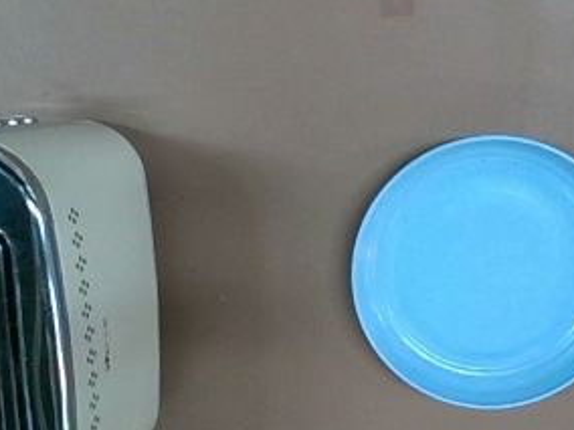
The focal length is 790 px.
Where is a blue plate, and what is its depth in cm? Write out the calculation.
Location: (492, 267)
Edge pixels: (492, 136), (492, 406)
Span in pixels = 406 − 136 = 270 px
Actual span ≈ 19.7 cm
Depth = focal length × actual span ÷ span in pixels = 790 × 19.7 ÷ 270 = 57.6 cm
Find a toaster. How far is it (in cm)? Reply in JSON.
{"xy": [7, 223], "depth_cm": 38.1}
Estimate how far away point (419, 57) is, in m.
0.546
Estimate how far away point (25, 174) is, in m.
0.382
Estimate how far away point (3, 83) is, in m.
0.548
